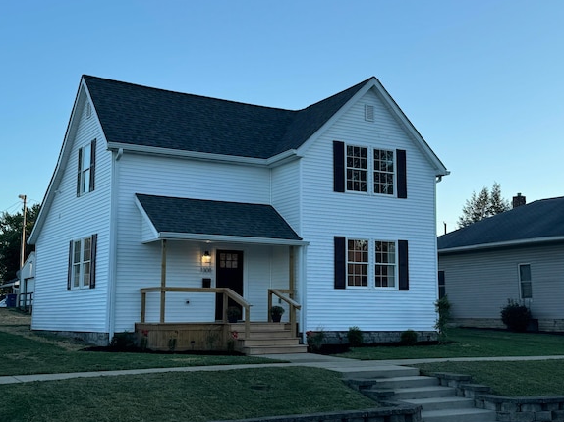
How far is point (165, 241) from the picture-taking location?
58.1 ft

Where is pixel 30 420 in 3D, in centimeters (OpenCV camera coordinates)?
(-302, 252, 857)

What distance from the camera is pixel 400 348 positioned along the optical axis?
1862 cm

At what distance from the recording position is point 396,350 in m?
17.8

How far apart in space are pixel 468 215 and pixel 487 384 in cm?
5189

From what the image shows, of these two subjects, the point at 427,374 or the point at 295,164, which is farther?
the point at 295,164

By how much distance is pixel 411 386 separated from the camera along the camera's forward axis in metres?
12.4

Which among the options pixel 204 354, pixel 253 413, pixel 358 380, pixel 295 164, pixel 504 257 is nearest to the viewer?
pixel 253 413

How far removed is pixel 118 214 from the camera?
18376mm

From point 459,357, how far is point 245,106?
37.3 ft

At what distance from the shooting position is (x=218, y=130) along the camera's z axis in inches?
843

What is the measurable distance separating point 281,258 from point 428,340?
506 cm

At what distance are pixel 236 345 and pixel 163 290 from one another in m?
2.22

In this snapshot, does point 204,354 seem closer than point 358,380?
No

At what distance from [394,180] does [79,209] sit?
30.7 feet

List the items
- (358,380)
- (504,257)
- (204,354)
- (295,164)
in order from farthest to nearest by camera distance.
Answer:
(504,257) > (295,164) > (204,354) > (358,380)

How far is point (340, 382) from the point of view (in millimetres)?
11577

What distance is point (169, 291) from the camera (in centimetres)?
1826

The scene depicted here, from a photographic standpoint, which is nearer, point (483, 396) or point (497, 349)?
point (483, 396)

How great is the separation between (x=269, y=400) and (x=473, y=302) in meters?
21.0

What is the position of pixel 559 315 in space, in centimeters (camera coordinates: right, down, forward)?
(999, 377, 2550)

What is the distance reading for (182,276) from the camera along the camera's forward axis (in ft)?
62.4

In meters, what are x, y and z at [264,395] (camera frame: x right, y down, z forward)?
(-0.25, 2.70, 10.42)
